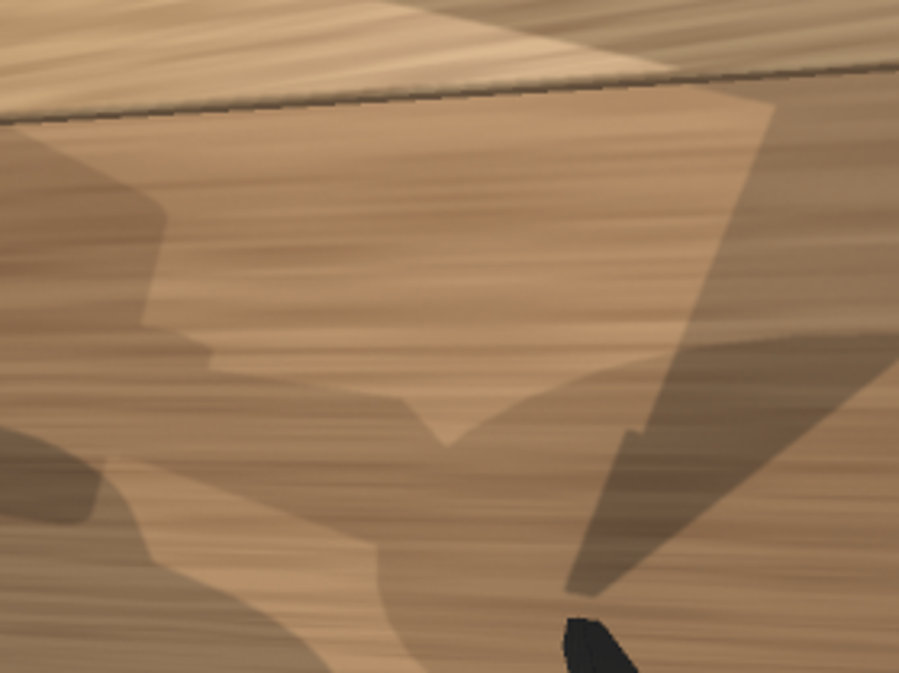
how far is the spot at pixel (452, 594) off the gripper centerline, left or right?
Answer:
1.3 inches right.
How far from the camera would you say the spot at pixel (452, 594) is?
Answer:
6.1 inches.
